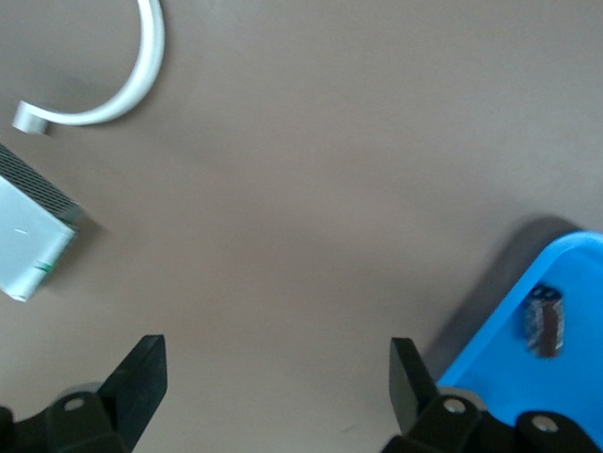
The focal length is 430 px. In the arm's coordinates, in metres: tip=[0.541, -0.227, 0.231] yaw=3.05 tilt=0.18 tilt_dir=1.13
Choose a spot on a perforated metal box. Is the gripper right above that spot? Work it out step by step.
Perforated metal box: pixel (11, 220)
Going straight down, the gripper lands at: (308, 204)
Gap right in the image ~ -0.263 m
Gap up in the image ~ -0.003 m
Image right, in the arm's axes = (cos(yaw), sin(yaw)) = (cos(3.05), sin(3.05)) = (-0.996, 0.091)
Image up, in the arm's axes = (-sin(yaw), cos(yaw)) = (-0.091, -0.996)
Move = gap right * image right + gap up * image up = -0.263 * (-0.996, 0.091) + (-0.003) * (-0.091, -0.996) = (0.262, -0.021) m
Goal = tip + move = (0.541, -0.227) + (0.262, -0.021) = (0.803, -0.248) m
Distance to move = sqrt(0.262**2 + (-0.021)**2) = 0.263 m
Lined up (within 0.02 m)? 0.263 >= 0.02, so no
